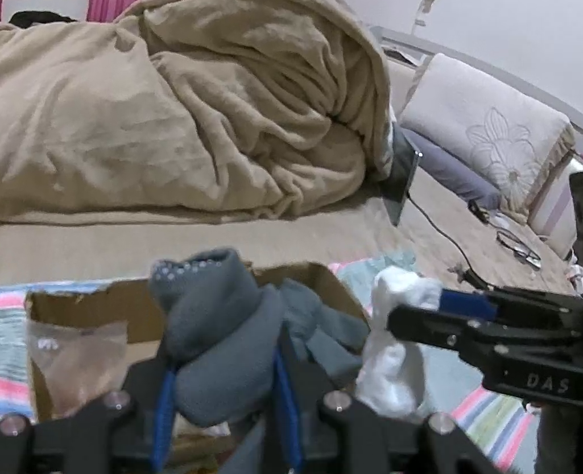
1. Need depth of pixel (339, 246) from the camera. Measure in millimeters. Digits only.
560
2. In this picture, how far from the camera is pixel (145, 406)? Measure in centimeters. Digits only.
7.1
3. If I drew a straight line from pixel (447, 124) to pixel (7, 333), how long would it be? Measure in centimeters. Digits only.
148.3
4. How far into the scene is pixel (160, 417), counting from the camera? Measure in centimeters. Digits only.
7.0
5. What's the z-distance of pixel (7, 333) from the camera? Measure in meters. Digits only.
0.200
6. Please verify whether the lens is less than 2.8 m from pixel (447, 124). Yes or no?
yes
